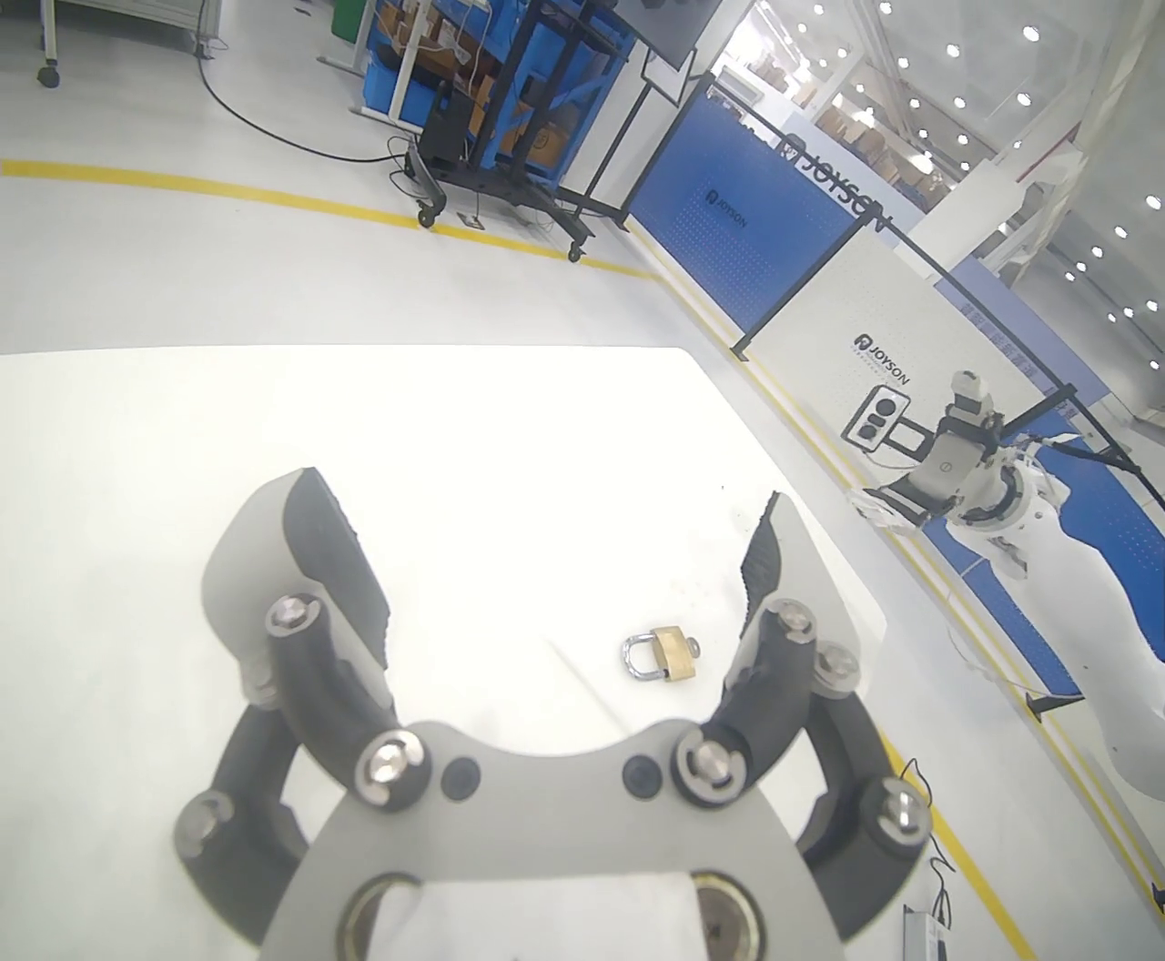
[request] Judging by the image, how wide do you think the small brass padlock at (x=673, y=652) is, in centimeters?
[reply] approx. 4.4 centimeters
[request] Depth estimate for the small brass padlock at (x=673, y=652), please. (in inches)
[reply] approx. 15.5 inches
